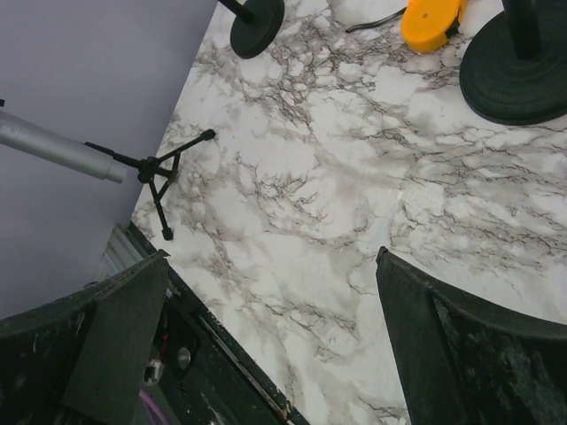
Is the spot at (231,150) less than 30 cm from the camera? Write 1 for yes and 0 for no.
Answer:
0
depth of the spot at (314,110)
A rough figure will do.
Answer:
44 cm
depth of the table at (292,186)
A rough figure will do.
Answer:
44 cm
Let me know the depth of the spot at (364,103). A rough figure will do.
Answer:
39 cm
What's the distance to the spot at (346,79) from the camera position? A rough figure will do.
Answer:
42 cm
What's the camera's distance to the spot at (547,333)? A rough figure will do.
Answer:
6 cm
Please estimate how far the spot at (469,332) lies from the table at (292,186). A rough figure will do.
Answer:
37 cm
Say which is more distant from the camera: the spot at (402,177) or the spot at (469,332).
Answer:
The spot at (402,177)
